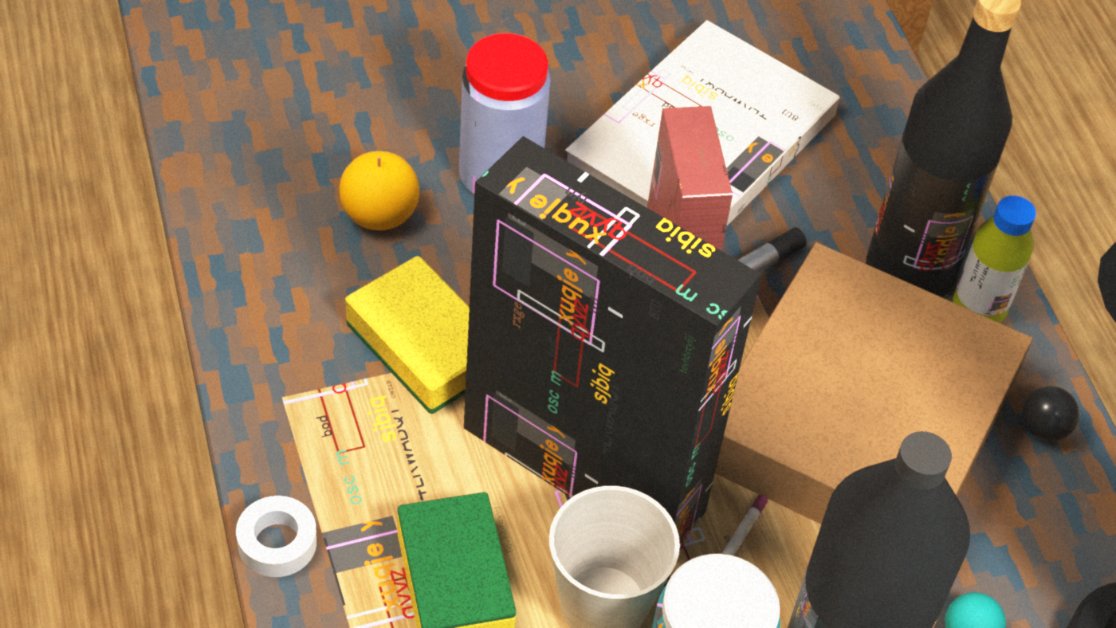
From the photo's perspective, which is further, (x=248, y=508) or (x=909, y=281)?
(x=909, y=281)

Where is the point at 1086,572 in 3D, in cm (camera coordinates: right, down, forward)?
(39.2, 19.2, 144.2)

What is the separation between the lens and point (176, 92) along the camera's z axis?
5.511 ft

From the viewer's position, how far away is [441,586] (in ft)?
4.451

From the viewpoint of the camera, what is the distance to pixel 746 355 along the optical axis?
1.480 meters

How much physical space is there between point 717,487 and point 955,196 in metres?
0.288

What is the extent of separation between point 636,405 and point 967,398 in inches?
11.78

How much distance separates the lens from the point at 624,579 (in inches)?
55.40

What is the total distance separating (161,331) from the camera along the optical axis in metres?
2.322

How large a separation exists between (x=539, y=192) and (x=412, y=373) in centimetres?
27.0

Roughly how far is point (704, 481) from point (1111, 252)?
375 millimetres

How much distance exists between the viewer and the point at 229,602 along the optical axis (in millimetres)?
2105

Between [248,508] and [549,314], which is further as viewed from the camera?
[248,508]

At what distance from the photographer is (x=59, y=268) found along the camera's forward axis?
7.775ft

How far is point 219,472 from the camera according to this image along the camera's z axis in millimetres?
1446

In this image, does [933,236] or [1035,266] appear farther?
[1035,266]

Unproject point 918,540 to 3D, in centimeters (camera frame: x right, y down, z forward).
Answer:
(21.2, 13.3, 114.1)
